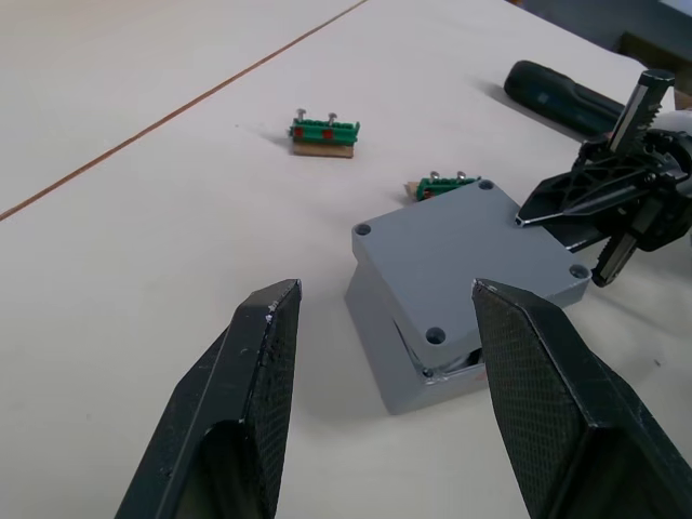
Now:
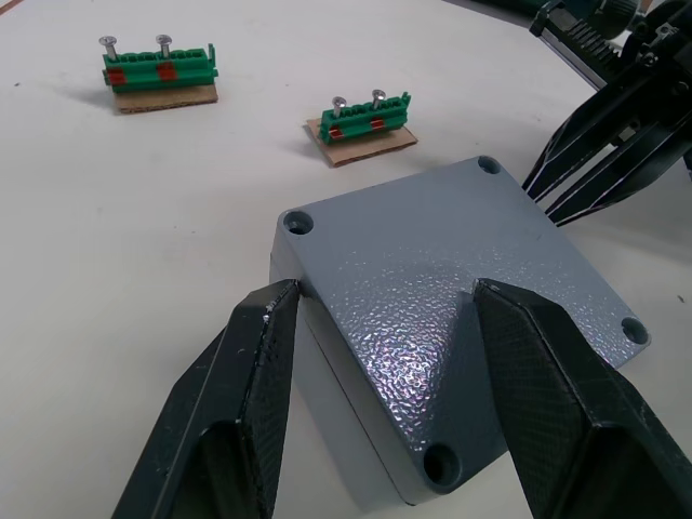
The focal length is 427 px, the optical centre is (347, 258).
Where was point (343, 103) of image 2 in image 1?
[436, 175]
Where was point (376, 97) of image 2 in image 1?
[459, 176]
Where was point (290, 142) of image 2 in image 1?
[393, 193]
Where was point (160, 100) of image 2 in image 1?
[318, 150]
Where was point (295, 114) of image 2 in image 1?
[401, 176]
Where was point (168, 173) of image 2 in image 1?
[315, 196]
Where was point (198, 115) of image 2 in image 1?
[339, 164]
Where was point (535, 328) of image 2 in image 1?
on the gripper
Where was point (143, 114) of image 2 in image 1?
[305, 157]
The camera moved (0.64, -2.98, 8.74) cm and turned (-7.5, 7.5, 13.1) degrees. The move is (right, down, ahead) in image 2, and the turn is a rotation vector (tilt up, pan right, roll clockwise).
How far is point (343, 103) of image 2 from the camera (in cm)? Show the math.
In image 1: (436, 175)
Lens distortion: small
Corrected for the turn = (436, 175) rotated by (7.5, -7.5, -13.1) degrees = (354, 105)
Shift in x = 354 − 343 = 11 px
Pixels from centre = 354 − 347 = 7 px
Depth = (focal length × move right − pixels from centre × move ahead) / shift = (427 × 0.64 − 7 × 8.74) / 11 = (273.28 − 61.18) / 11 = 212.1 / 11 = 19.3 cm
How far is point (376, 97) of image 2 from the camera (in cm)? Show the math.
In image 1: (459, 176)
Lens distortion: small
Corrected for the turn = (459, 176) rotated by (7.5, -7.5, -13.1) degrees = (376, 102)
Shift in y = 102 − 97 = 5 px, too small to triangulate
Depth by eye ≈ 19.2 cm
